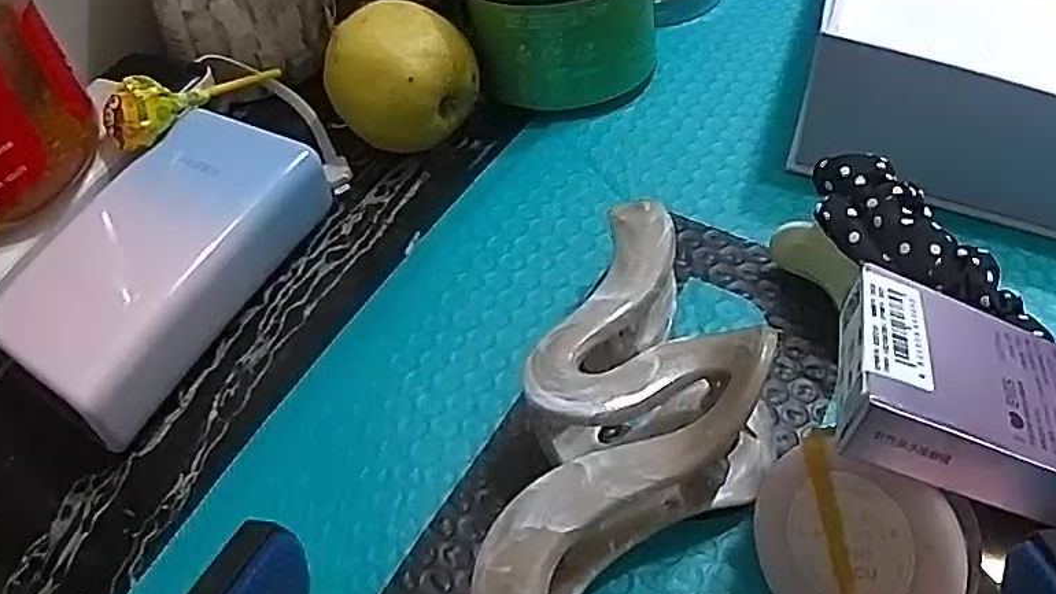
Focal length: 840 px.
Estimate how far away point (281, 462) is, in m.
0.216
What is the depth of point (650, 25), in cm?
31.3
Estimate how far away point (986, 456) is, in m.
0.150
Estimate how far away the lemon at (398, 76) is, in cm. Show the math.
Actual span ≈ 5.2 cm
Endpoints: (348, 127), (452, 23)
Span in the image = √((452 - 348)² + (127 - 23)²) = 147 px
Depth = focal length · actual span / span in the image = 840 · 5.2 / 147 = 29.7 cm
